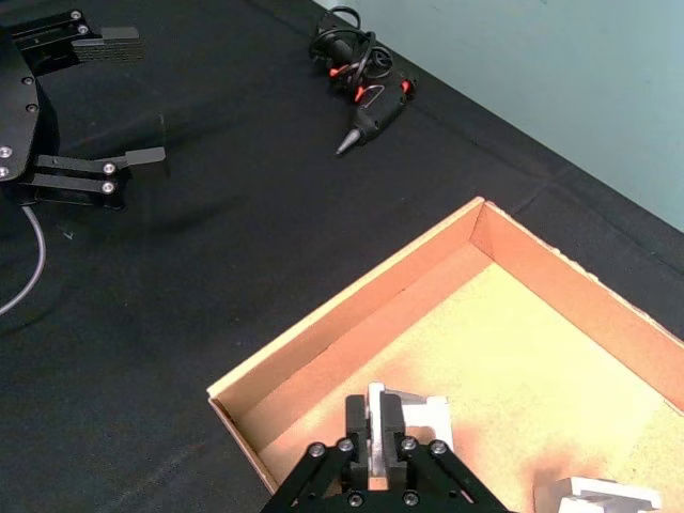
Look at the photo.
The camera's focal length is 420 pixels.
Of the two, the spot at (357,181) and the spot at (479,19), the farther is the spot at (479,19).
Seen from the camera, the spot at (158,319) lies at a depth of 25.7 centimetres.
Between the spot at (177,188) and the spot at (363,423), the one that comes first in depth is the spot at (363,423).
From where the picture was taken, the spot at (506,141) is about 36.4 centimetres away.
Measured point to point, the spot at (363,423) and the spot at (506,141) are 30.3 centimetres apart.
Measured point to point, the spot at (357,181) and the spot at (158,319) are 17.6 centimetres apart.
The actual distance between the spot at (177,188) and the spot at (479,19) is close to 57.6 centimetres.
